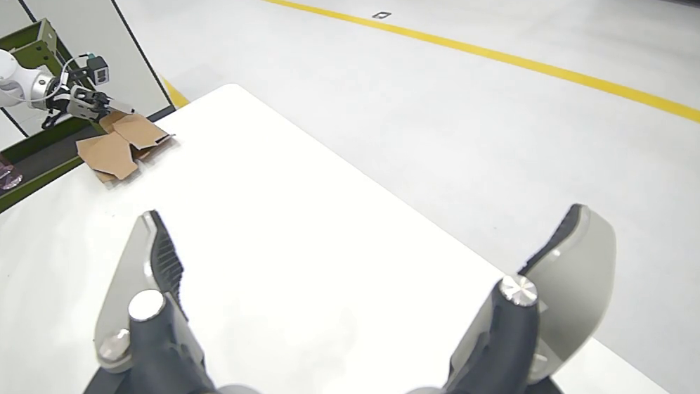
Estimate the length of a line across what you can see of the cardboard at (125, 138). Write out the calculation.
Physical span ≈ 14.0 cm
Opposite edges: (92, 169), (147, 119)
Span in the image = √((147 - 92)² + (169 - 119)²) = 74 px
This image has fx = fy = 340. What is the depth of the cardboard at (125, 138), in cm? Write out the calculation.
Distance = focal length · physical span / span in the image = 340 · 14.0 / 74 = 64.3 cm
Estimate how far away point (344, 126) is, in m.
1.592
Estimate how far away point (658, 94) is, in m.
1.405
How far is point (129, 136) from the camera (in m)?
0.642
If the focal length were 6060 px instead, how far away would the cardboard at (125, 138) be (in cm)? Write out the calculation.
Distance = focal length · physical span / span in the image = 6060 · 14.0 / 74 = 1146.5 cm
